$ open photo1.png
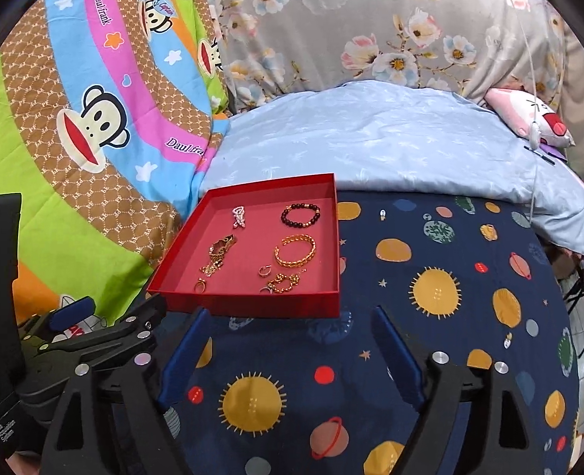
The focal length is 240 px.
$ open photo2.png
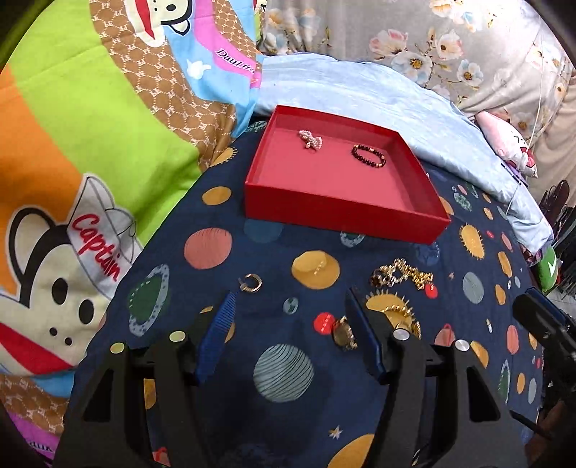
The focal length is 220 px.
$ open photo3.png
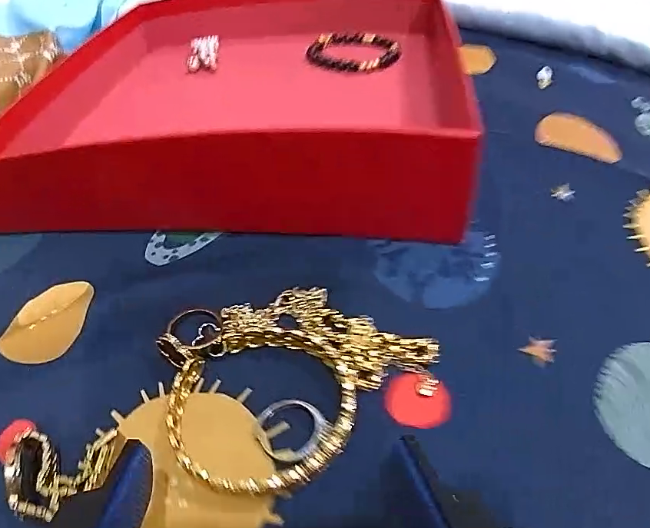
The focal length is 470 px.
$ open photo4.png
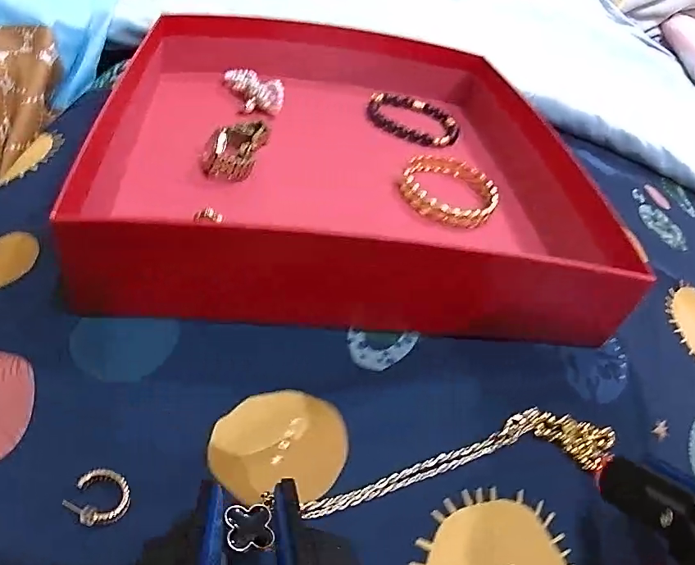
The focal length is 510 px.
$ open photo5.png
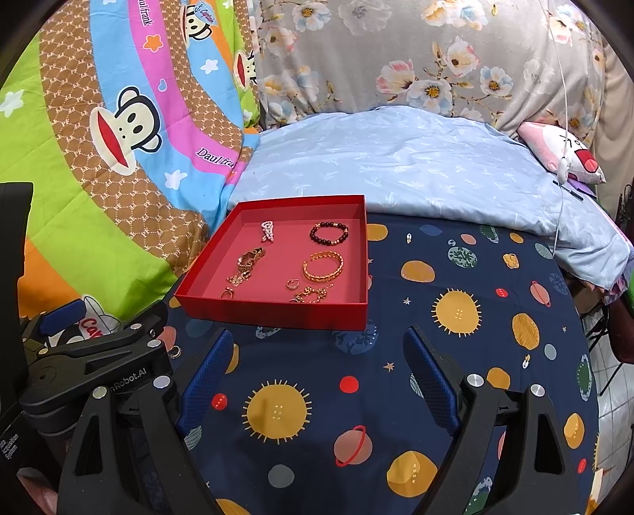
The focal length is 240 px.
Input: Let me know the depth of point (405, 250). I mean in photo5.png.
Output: around 36.4 cm
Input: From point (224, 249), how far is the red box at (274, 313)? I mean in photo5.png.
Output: around 19.6 cm
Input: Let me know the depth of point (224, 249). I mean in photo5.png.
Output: around 40.3 cm
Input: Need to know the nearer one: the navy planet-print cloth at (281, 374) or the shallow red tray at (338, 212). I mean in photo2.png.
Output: the navy planet-print cloth
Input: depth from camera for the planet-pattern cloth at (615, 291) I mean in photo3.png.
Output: around 16.4 cm
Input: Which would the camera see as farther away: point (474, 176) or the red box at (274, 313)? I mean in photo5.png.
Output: point (474, 176)
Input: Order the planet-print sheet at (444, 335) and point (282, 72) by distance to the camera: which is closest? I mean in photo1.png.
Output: the planet-print sheet at (444, 335)
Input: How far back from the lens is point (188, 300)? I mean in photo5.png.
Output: around 27.8 cm
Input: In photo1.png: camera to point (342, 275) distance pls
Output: around 28.9 cm
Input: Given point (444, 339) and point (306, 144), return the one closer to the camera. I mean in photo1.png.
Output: point (444, 339)
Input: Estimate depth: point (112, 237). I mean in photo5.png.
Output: around 30.1 cm
